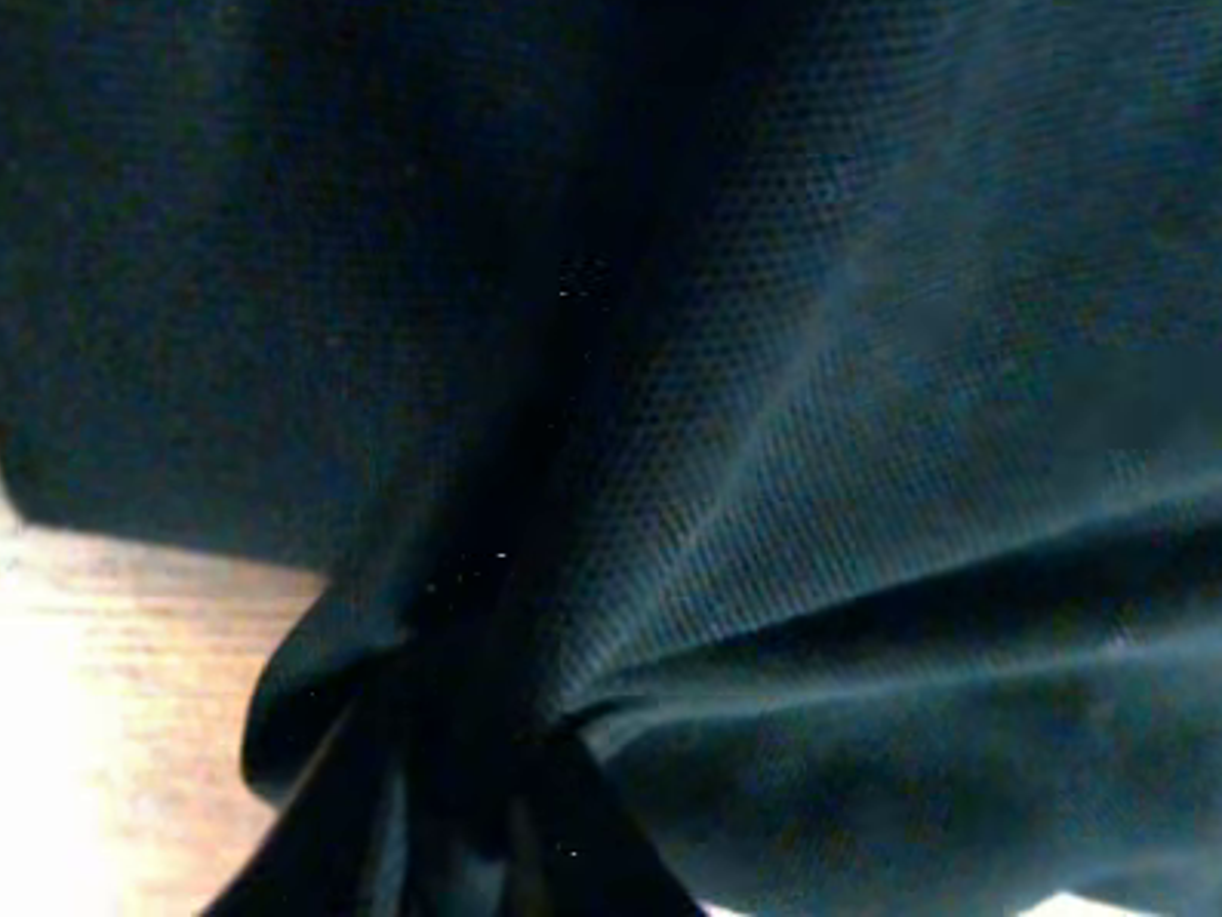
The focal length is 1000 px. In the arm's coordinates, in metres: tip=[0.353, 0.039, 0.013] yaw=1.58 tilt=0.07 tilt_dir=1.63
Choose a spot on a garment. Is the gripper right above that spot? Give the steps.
Garment: at (697, 235)
Going straight down, the gripper lands at: (445, 572)
Error right in the picture ≈ 0.021 m
Error up in the picture ≈ 0.043 m
Picture right, in the arm's axes = (cos(yaw), sin(yaw)) = (cos(1.58), sin(1.58)) = (-0.009, 1.000)
Picture up, in the arm's axes = (-sin(yaw), cos(yaw)) = (-1.000, -0.009)
Move = error right × picture right + error up × picture up = 0.021 × (-0.009, 1.000) + 0.043 × (-1.000, -0.009) = (-0.043, 0.021) m
Goal = tip + move = (0.353, 0.039) + (-0.043, 0.021) = (0.310, 0.060) m
Length of the move = √((-0.043)² + 0.021²) = 0.048 m
Lined up (within 0.02 m)? 0.048 ≥ 0.02, so no
